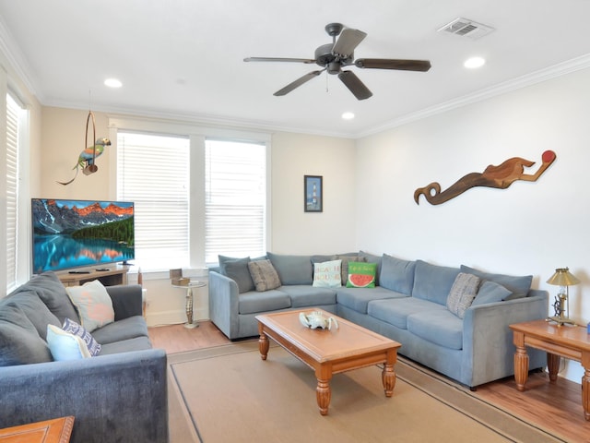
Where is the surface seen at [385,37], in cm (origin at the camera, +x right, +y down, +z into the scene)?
(67, -135, 271)

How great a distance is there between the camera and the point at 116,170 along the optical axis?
448 cm

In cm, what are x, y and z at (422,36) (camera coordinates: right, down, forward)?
(93, -135, 269)

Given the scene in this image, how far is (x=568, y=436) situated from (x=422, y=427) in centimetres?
91

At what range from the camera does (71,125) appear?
4.22m

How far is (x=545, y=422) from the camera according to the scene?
2516mm

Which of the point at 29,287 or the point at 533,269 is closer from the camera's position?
the point at 29,287

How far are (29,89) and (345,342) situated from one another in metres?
3.74

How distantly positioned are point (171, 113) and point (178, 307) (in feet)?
8.17

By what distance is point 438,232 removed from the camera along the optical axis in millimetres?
4441

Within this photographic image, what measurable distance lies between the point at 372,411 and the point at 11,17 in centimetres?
365

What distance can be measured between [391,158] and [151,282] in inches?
143

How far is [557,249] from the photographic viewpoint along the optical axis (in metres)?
3.24

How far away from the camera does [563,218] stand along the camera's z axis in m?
3.21

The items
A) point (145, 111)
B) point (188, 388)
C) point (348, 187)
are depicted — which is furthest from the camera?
point (348, 187)

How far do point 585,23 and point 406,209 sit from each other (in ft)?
9.06

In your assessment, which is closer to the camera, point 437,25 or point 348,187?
point 437,25

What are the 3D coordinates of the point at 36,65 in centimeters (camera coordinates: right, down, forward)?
(-226, -136, 321)

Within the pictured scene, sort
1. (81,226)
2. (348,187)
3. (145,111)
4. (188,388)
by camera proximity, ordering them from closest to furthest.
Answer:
(188,388) < (81,226) < (145,111) < (348,187)

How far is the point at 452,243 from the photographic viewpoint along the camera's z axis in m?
4.26

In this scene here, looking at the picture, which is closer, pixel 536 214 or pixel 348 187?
pixel 536 214

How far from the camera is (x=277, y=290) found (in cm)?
467

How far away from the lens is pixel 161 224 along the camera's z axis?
475 centimetres
